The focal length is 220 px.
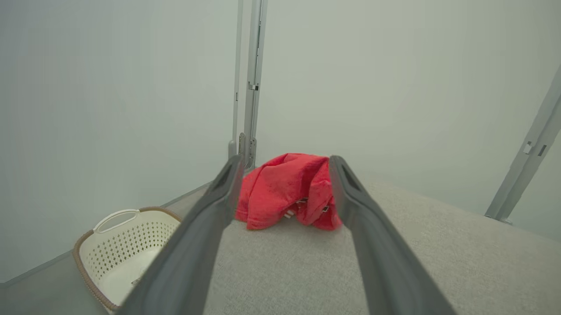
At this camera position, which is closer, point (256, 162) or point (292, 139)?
point (292, 139)

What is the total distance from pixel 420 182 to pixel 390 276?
0.86 metres

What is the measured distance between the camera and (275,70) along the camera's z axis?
94.5 centimetres

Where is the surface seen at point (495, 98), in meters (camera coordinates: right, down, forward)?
(0.635, -0.155, 0.605)

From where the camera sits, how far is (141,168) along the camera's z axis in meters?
0.67

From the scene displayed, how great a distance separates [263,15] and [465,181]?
3.259 feet

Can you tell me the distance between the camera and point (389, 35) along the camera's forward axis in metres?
0.70

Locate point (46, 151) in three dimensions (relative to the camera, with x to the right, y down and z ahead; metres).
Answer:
(-0.530, 0.001, 0.457)

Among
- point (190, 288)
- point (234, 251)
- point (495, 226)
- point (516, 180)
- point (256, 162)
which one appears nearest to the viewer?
point (190, 288)

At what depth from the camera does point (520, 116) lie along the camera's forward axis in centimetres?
58.5

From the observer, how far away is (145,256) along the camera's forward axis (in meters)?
0.65

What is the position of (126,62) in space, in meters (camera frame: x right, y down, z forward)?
(-0.399, -0.228, 0.537)

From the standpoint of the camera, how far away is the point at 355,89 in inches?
31.53

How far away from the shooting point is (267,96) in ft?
3.29

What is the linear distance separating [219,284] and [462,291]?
30.2 cm

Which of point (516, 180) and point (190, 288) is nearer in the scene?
point (190, 288)

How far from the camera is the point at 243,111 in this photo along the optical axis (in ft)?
3.41

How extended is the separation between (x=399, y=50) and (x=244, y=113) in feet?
2.28

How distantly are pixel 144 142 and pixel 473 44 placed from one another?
1.03 m

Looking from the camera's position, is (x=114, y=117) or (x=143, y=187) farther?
(x=143, y=187)

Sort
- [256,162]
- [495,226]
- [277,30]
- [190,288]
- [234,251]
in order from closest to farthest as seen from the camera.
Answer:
1. [190,288]
2. [234,251]
3. [495,226]
4. [277,30]
5. [256,162]

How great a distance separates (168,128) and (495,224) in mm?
875

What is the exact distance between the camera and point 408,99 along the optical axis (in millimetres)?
722
